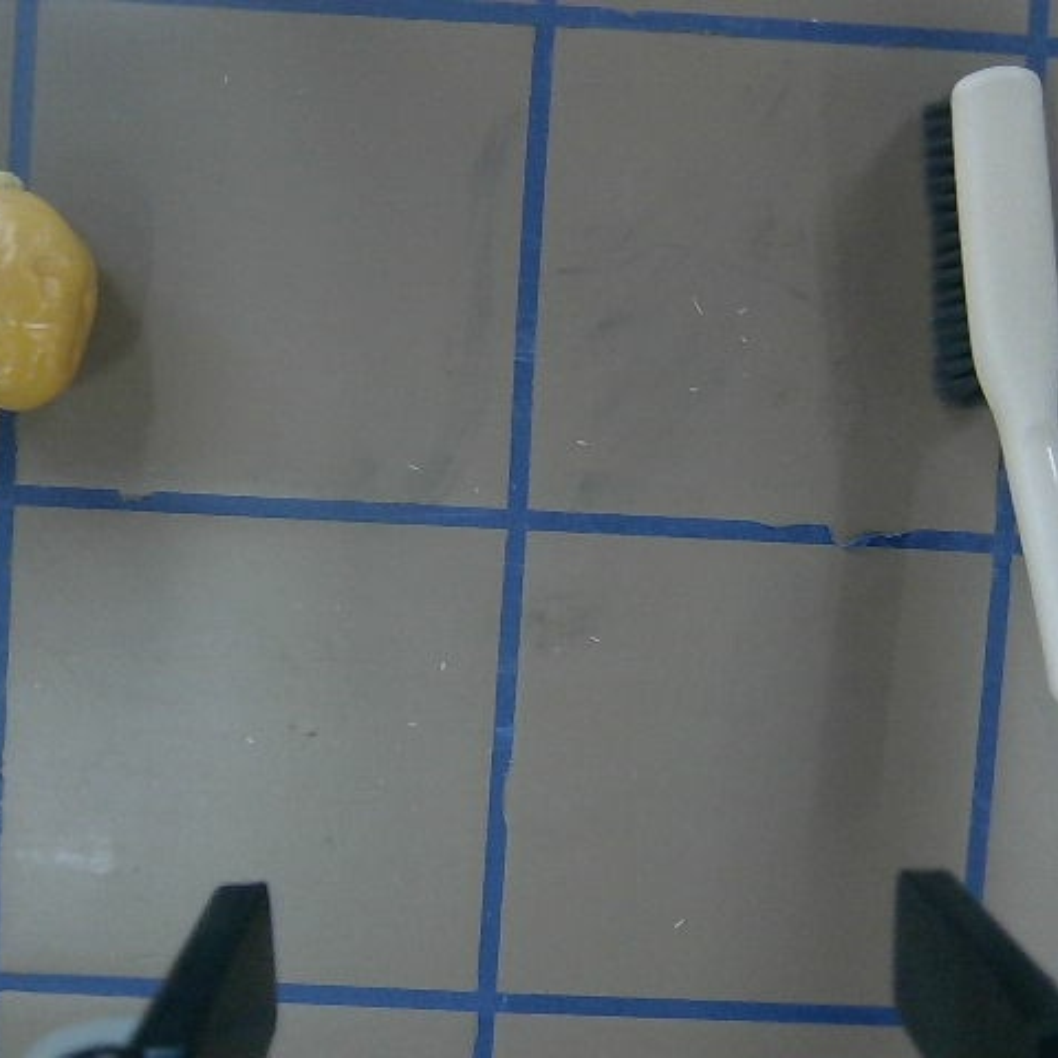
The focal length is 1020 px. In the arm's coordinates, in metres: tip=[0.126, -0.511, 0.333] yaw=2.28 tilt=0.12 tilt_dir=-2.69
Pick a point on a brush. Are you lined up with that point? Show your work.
Brush: at (988, 155)
Spot straight below the gripper: (511, 661)
Offset right in the image ≈ 0.207 m
Offset up in the image ≈ 0.219 m
Image right, in the arm's axes = (cos(yaw), sin(yaw)) = (cos(2.28), sin(2.28)) = (-0.651, 0.759)
Image up, in the arm's axes = (-sin(yaw), cos(yaw)) = (-0.759, -0.651)
Move = offset right × image right + offset up × image up = 0.207 × (-0.651, 0.759) + 0.219 × (-0.759, -0.651) = (-0.301, 0.015) m
New position = tip + move = (0.126, -0.511) + (-0.301, 0.015) = (-0.175, -0.496) m
Distance to move = √((-0.301)² + 0.015²) = 0.301 m
Lined up (within 0.02 m)? 0.301 ≥ 0.02, so no
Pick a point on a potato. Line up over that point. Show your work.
Potato: at (18, 296)
Spot straight below the gripper: (511, 661)
Offset right in the image ≈ -0.203 m
Offset up in the image ≈ 0.164 m
Image right, in the arm's axes = (cos(yaw), sin(yaw)) = (cos(2.28), sin(2.28)) = (-0.651, 0.759)
Image up, in the arm's axes = (-sin(yaw), cos(yaw)) = (-0.759, -0.651)
Move = offset right × image right + offset up × image up = -0.203 × (-0.651, 0.759) + 0.164 × (-0.759, -0.651) = (0.008, -0.261) m
New position = tip + move = (0.126, -0.511) + (0.008, -0.261) = (0.134, -0.772) m
Distance to move = √(0.008² + (-0.261)²) = 0.261 m
Lined up before moving (within 0.02 m)? 0.261 ≥ 0.02, so no
